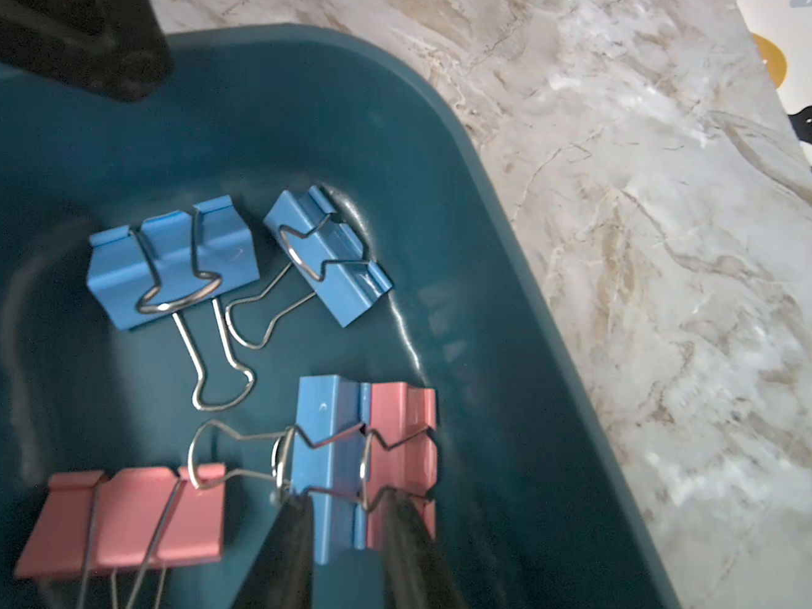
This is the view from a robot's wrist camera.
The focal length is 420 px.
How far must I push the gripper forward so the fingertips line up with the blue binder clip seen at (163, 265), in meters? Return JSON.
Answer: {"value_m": 0.056}
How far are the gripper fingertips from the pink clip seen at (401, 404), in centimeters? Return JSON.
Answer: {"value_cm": 4.6}
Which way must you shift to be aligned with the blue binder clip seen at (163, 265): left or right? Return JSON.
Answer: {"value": "left"}
